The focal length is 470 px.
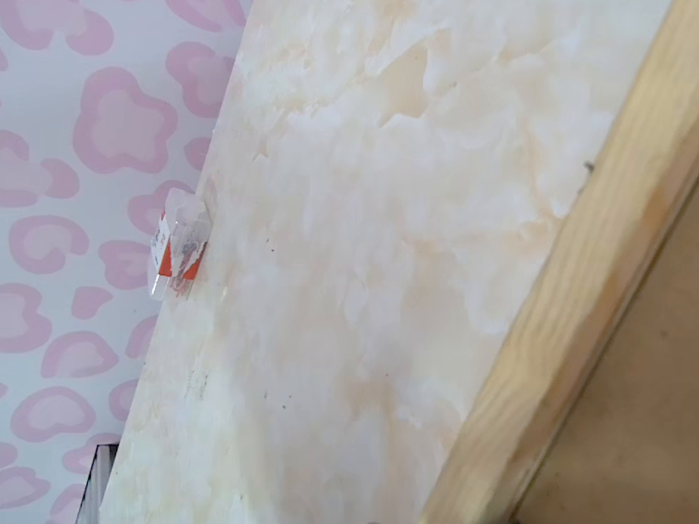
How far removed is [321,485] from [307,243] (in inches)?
3.95

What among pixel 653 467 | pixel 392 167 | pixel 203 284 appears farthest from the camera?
pixel 203 284

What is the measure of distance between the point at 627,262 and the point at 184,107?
481 millimetres

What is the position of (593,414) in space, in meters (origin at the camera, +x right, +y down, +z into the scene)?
(0.047, 0.027, 0.082)

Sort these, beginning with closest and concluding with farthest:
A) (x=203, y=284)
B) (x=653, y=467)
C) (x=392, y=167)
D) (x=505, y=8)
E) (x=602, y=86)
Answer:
(x=653, y=467), (x=602, y=86), (x=505, y=8), (x=392, y=167), (x=203, y=284)

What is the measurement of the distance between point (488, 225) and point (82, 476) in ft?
2.171

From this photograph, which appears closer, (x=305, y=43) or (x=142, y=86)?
(x=305, y=43)

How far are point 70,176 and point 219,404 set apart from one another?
11.81 inches

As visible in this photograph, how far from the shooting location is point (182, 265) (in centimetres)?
38.2

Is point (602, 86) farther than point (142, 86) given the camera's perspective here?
No

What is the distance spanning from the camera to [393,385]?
0.154 m

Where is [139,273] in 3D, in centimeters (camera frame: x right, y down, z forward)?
(-21.1, 1.3, 54.7)

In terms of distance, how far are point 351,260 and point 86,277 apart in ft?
1.396

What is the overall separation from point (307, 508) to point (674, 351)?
0.154 meters

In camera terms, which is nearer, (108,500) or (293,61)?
(293,61)

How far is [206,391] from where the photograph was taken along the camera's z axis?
1.039 ft

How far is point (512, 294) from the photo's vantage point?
0.386 feet

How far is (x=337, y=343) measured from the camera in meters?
0.190

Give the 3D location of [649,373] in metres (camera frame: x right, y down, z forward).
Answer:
(0.053, 0.018, 0.074)

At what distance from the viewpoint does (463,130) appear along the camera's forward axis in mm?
147

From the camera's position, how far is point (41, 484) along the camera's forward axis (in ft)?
2.024

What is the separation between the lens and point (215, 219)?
0.373m

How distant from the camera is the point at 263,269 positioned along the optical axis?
27.2 cm
